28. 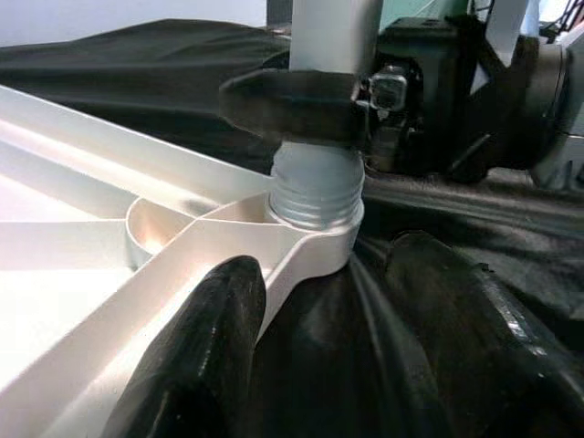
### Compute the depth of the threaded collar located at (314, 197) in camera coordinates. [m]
0.17 m

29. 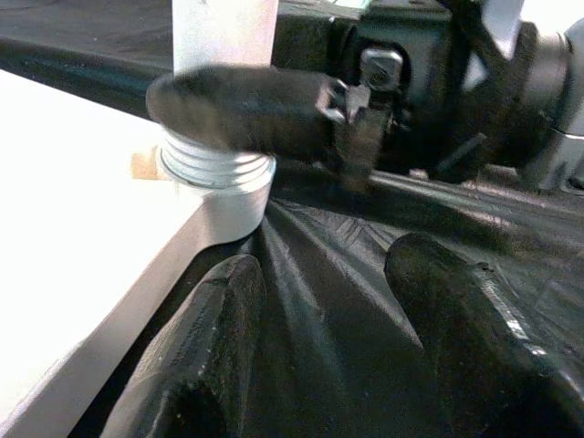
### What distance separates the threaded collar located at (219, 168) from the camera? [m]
0.14 m

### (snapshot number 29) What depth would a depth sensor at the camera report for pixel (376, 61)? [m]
0.10 m

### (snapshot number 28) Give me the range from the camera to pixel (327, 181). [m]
0.17 m

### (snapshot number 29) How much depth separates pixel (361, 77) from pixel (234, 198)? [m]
0.06 m

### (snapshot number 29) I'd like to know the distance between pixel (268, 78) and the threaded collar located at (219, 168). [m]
0.05 m

